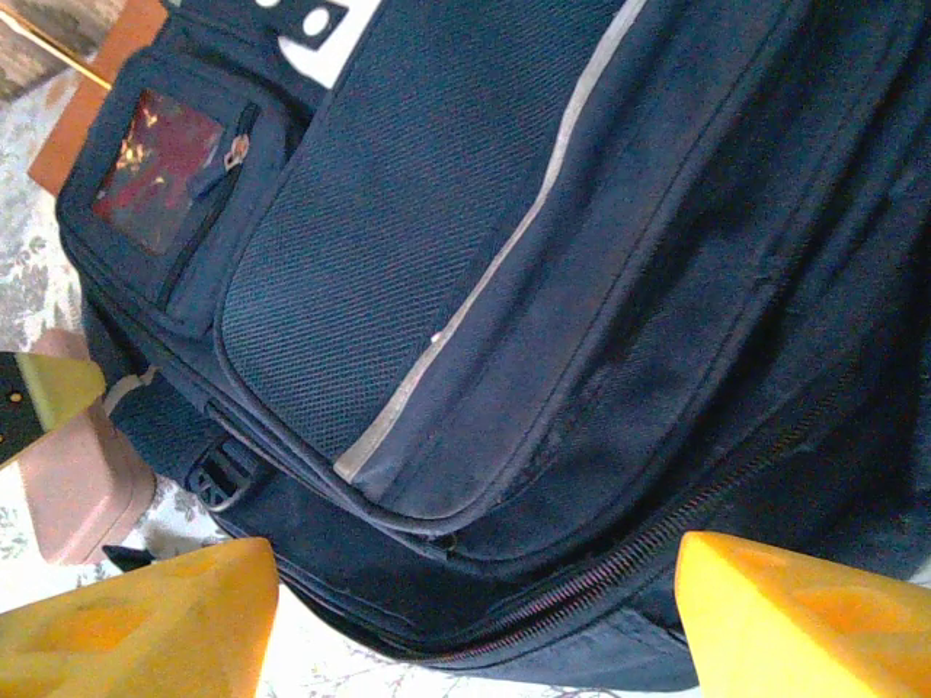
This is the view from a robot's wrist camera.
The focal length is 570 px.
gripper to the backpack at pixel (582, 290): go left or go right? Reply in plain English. To bring the tool in line with the backpack at pixel (582, 290), nudge it right.
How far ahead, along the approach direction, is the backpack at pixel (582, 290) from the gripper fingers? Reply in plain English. In the pointing direction, the distance still to close between the jaws and the backpack at pixel (582, 290) is 0.088 metres.
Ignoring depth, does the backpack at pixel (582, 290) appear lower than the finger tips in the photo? No.
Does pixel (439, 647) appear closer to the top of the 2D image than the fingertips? No.
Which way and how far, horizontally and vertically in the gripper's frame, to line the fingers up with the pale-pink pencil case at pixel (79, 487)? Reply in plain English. The alignment correction needed for the pale-pink pencil case at pixel (79, 487) in the gripper frame is 0.223 metres left and 0.136 metres down.
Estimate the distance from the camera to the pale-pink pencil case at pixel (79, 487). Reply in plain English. Relative to the camera, the pale-pink pencil case at pixel (79, 487) sits at a depth of 0.321 metres.
